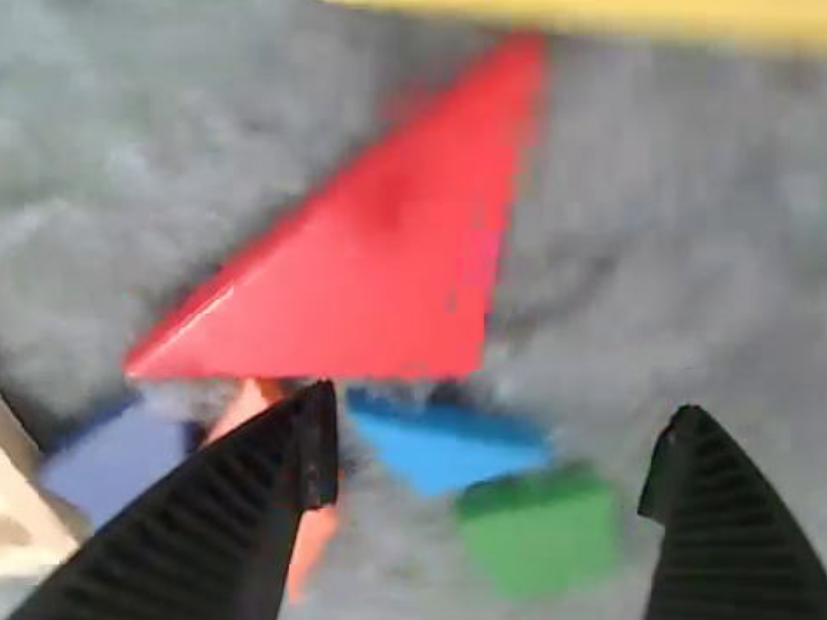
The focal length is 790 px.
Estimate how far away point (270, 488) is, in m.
0.103
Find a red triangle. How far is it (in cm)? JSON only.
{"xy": [369, 281], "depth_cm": 14.7}
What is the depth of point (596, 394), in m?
0.171
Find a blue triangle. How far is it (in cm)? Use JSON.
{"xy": [444, 450], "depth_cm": 17.0}
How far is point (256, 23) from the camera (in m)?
0.121
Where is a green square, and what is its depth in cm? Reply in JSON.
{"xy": [540, 533], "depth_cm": 18.9}
